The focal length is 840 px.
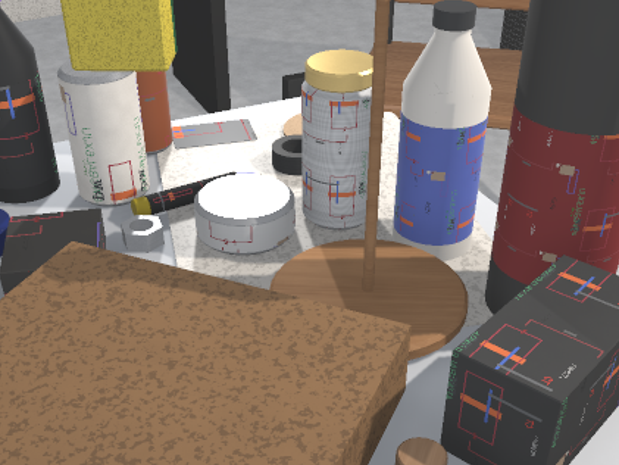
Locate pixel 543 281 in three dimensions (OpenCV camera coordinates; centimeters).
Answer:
(14.5, 3.1, 52.4)

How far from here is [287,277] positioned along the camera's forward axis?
638 millimetres

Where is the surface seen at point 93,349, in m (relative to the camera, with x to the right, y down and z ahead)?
(-0.132, 0.071, 0.501)

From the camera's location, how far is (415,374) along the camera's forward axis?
566 millimetres

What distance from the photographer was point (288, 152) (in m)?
0.811

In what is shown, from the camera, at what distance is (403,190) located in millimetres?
668

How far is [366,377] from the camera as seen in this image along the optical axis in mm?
480

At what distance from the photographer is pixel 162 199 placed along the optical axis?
2.430ft

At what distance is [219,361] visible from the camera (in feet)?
1.614

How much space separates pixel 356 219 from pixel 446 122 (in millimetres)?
131

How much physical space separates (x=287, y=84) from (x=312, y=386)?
2.003m

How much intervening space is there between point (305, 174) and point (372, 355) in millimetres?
250

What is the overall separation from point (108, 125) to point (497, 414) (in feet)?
1.397

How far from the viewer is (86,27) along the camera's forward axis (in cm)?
52.6
